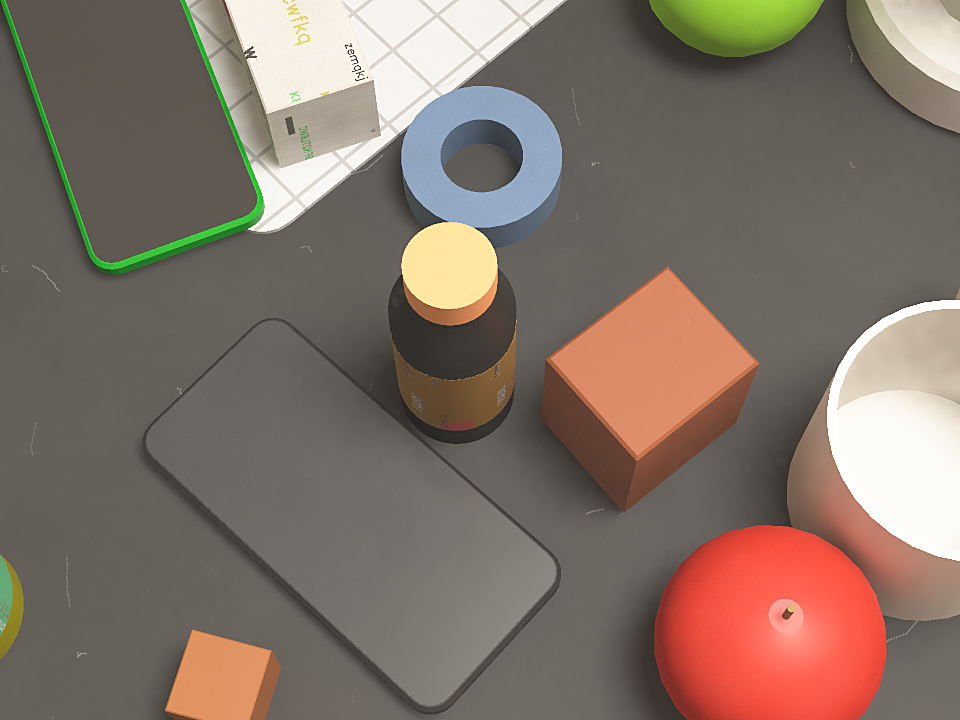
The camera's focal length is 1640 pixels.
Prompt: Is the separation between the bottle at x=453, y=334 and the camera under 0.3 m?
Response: no

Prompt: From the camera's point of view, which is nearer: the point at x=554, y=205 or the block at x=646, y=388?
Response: the block at x=646, y=388

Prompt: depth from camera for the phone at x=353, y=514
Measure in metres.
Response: 0.589 m

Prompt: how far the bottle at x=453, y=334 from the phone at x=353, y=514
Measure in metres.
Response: 0.097 m

